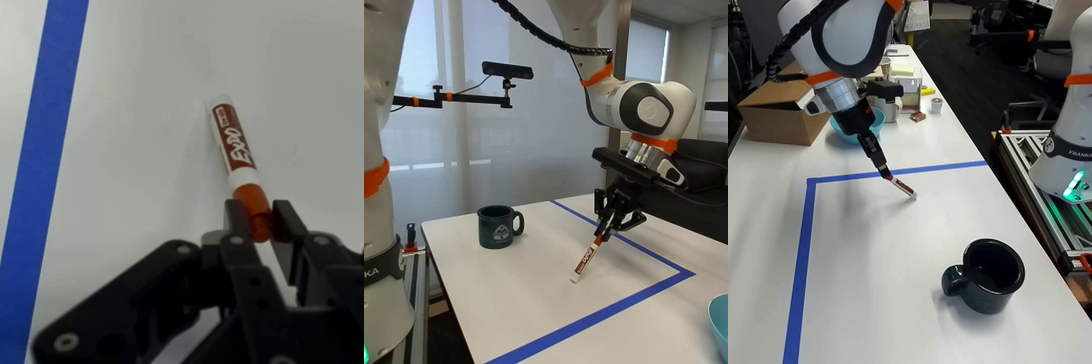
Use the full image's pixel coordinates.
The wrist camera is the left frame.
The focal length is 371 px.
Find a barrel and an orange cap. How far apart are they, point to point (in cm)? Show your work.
Barrel: at (235, 136), depth ≈ 21.3 cm
Orange cap: at (251, 197), depth ≈ 17.5 cm
Offset in the image plane ≈ 3.4 cm
Depth offset = 21.3 - 17.5 = 3.8 cm
Total distance = √(offset in the image plane² + depth offset²) = √(3.4² + 3.8²) = 5.1 cm
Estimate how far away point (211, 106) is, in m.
0.254
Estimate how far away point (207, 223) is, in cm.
25.7
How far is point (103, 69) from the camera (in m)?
0.237
